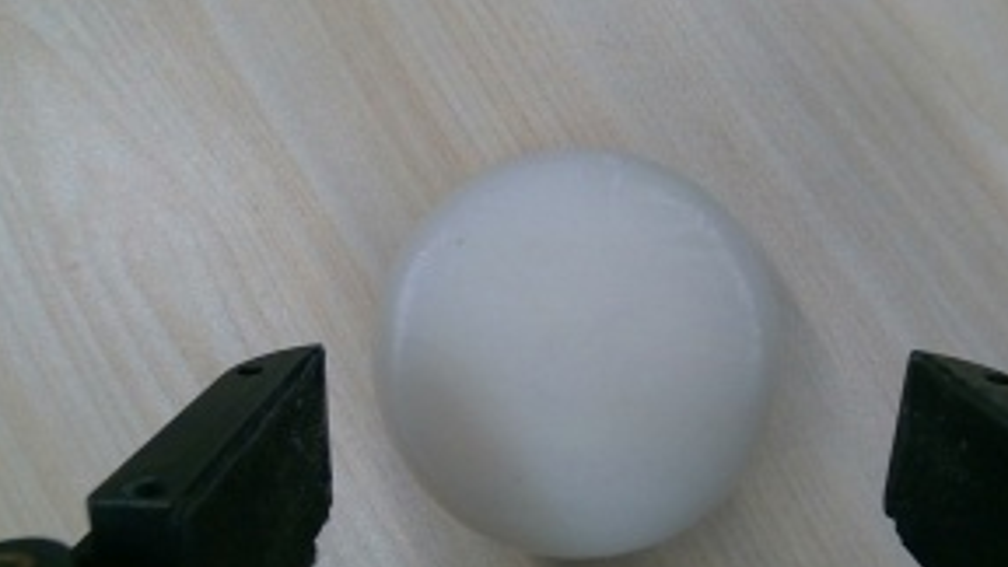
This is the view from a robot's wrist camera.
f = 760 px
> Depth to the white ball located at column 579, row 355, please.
approximately 11.5 centimeters
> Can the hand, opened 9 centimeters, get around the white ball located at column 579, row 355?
yes
